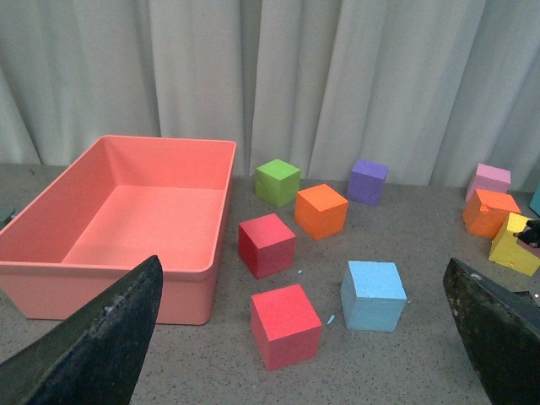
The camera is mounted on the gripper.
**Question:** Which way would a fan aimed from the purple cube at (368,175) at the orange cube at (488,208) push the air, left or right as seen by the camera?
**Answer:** Right

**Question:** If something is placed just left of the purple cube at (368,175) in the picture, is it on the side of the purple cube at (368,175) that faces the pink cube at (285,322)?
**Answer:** Yes

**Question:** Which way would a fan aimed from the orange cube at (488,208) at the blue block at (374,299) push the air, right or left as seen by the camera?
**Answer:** Left

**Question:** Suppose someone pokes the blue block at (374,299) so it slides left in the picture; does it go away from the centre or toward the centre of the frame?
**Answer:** Toward the centre

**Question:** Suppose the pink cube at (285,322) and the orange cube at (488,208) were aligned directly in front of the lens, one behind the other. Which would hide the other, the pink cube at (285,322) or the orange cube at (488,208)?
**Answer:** The pink cube

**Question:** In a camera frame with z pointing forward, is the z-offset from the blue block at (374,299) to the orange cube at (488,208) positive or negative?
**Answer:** Positive

